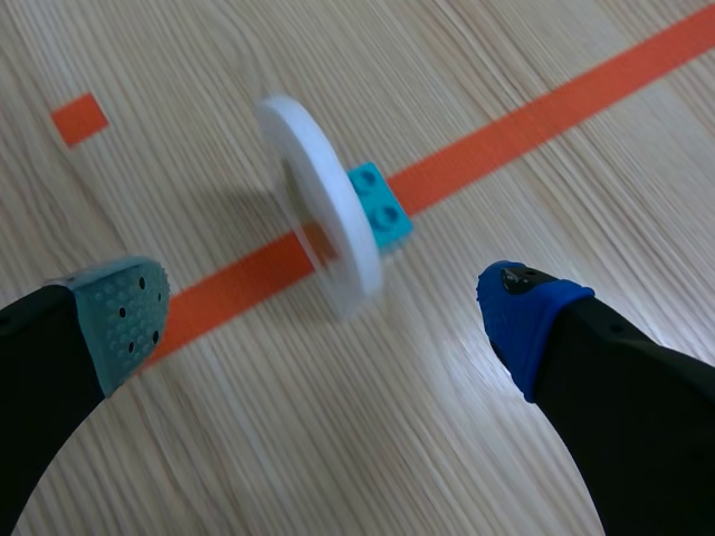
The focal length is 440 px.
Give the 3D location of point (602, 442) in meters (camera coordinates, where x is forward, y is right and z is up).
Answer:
(0.079, 0.044, -0.032)

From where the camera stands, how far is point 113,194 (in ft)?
0.615

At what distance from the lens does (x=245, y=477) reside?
0.532 feet

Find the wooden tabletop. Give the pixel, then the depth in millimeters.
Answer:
(581, 146), 203 millimeters

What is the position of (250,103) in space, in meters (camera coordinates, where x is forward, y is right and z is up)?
(0.201, -0.052, 0.075)

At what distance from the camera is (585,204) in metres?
0.195

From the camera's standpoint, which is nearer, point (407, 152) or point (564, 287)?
point (564, 287)

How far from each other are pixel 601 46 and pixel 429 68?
0.090 m

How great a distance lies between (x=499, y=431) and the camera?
0.557 ft

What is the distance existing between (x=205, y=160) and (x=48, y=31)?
4.12 inches

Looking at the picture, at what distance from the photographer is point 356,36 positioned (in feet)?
0.700

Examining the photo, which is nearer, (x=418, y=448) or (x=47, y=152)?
(x=418, y=448)

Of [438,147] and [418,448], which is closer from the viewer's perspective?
[418,448]

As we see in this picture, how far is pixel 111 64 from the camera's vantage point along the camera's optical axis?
0.203 m

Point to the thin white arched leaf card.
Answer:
(315,202)

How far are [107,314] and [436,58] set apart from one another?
0.609 feet

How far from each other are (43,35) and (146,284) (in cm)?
18.0

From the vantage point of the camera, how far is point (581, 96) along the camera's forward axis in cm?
21.0

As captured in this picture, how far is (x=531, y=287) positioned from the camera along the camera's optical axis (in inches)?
3.78
